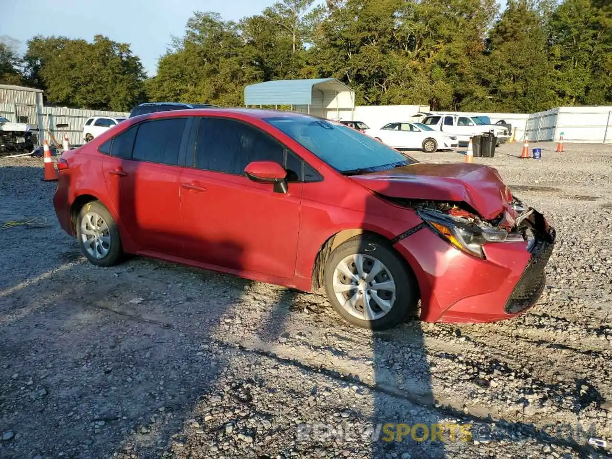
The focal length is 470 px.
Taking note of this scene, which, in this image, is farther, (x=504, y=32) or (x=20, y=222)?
(x=504, y=32)

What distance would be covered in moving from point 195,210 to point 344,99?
34784 mm

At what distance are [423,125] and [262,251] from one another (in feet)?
65.4

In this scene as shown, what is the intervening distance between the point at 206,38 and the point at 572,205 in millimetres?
54974

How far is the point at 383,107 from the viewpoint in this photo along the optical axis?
3747 cm

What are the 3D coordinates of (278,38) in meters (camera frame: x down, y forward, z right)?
(-21.04, 51.91, -3.09)

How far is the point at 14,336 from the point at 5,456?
4.61 ft

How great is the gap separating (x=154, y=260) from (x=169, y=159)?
1320 mm

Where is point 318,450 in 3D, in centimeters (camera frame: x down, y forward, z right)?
(107, 227, 6)

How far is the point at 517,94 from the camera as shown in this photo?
148ft

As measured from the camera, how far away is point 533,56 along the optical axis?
4438 centimetres

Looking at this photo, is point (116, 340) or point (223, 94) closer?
point (116, 340)

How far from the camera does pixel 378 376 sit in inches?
114

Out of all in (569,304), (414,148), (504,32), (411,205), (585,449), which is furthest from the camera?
(504,32)

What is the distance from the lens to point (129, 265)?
496 centimetres

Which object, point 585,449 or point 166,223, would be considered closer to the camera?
point 585,449

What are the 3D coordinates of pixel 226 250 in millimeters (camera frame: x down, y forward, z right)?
(177, 3994, -672)

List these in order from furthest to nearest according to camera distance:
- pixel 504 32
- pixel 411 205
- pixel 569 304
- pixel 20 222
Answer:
pixel 504 32
pixel 20 222
pixel 569 304
pixel 411 205

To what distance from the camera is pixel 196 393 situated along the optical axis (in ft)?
8.93

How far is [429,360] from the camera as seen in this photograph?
3.10 m

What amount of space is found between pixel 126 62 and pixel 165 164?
60.8m

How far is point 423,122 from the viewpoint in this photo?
80.7 feet

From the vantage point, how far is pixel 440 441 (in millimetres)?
2334
